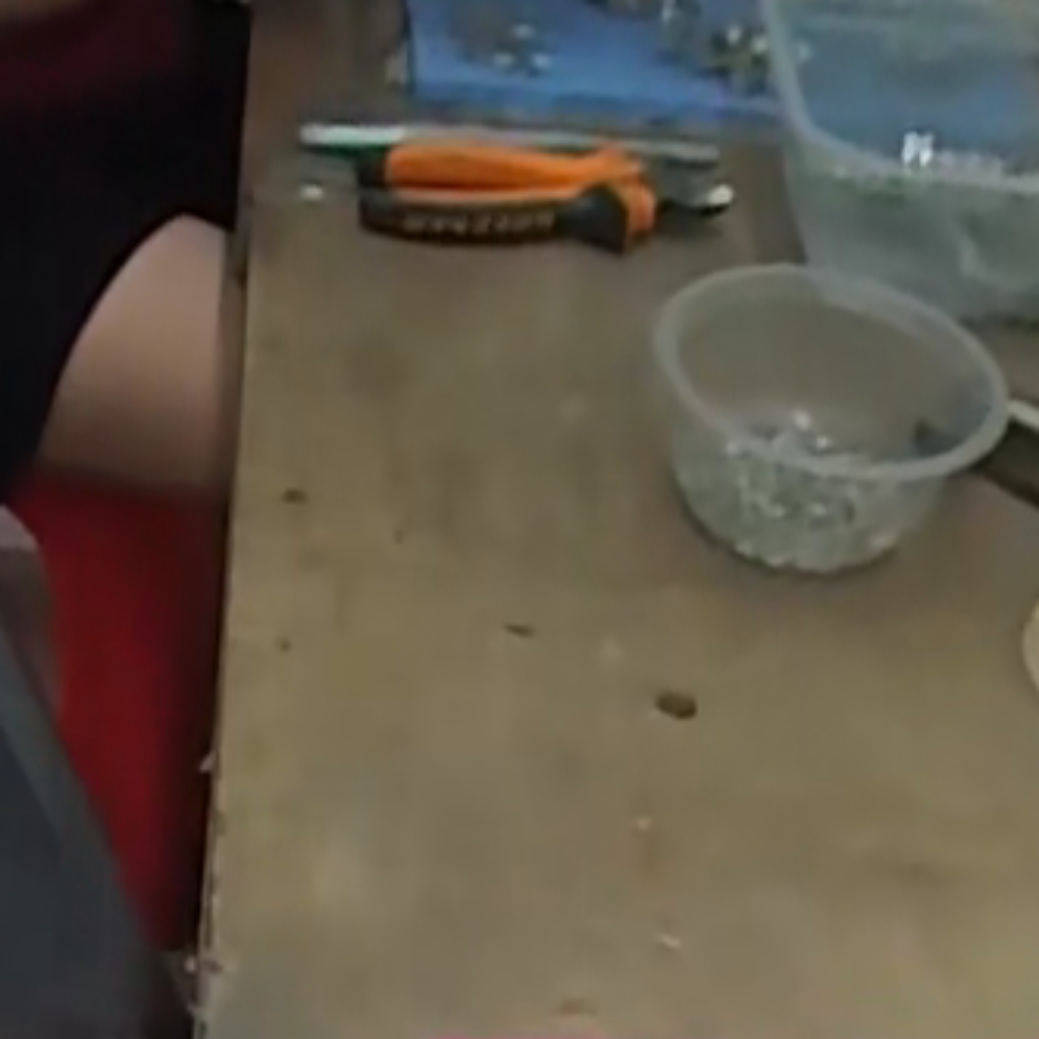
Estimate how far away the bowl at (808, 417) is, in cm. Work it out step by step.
Opposite edges: (664, 413), (1008, 413)
Physical span ≈ 11.8 cm
Apparent span = 1008 - 664 = 344 px
Focal length ≈ 1910 px
Distance from the camera = focal length · physical span / apparent span = 1910 · 11.8 / 344 = 65.5 cm
